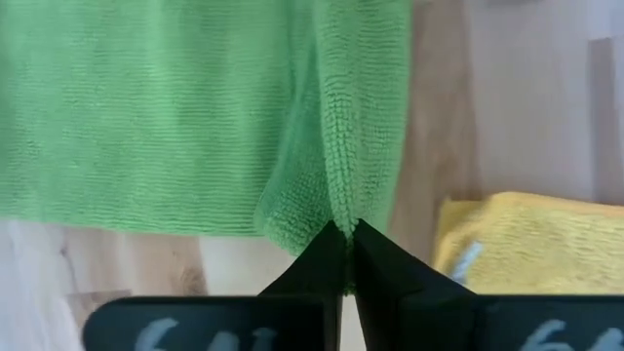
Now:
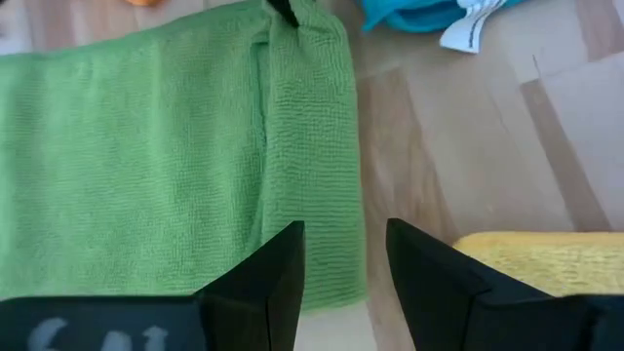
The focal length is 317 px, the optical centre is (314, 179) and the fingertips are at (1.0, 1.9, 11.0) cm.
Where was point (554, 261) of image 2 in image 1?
[568, 227]
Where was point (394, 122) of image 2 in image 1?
[443, 62]
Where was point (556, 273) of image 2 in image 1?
[566, 238]
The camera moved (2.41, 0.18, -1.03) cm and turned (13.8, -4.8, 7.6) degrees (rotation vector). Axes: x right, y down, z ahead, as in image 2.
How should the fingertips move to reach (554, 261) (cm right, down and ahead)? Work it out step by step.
In image 1: (568, 227)
Lens distortion: small
With the camera's turn undone = (568, 227) rotated by (-13.8, 4.8, -7.6) degrees = (642, 275)
Parallax in x = 642 - 554 = 88 px
Pixels from centre = 642 - 314 = 328 px
Depth = (focal length * move right - pixels from centre * move ahead) / parallax = (317 * 2.41 - 328 * (-1.03)) / 88 = (763.97 - (-337.84)) / 88 = 1101.81 / 88 = 12.5 cm
Right of the camera: about 9.6 cm
Down from the camera: about 3.3 cm
From the fingertips = (right, down, depth) - fingertips = (9.6, 3.3, 12.5) - (1.0, 1.9, 11.0) = (8.6, 1.4, 1.5) cm
Would the fingertips close on that exact spot? no
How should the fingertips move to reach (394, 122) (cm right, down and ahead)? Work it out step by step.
In image 1: (443, 62)
Lens distortion: small
With the camera's turn undone = (443, 62) rotated by (-13.8, 4.8, -7.6) degrees = (454, 123)
Parallax in x = 454 - 394 = 60 px
Pixels from centre = 454 - 314 = 140 px
Depth = (focal length * move right - pixels from centre * move ahead) / parallax = (317 * 2.41 - 140 * (-1.03)) / 60 = (763.97 - (-144.2)) / 60 = 908.17 / 60 = 15.1 cm
Right of the camera = (x - centre x) * depth / focal length = (394 - 314) * 15.1 / 317 = 3.8 cm
Down from the camera = (y - centre y) * depth / focal length = (122 - 179) * 15.1 / 317 = -2.7 cm
From the fingertips = (right, down, depth) - fingertips = (3.8, -2.7, 15.1) - (1.0, 1.9, 11.0) = (2.8, -4.6, 4.1) cm
Would the fingertips close on that exact spot? no
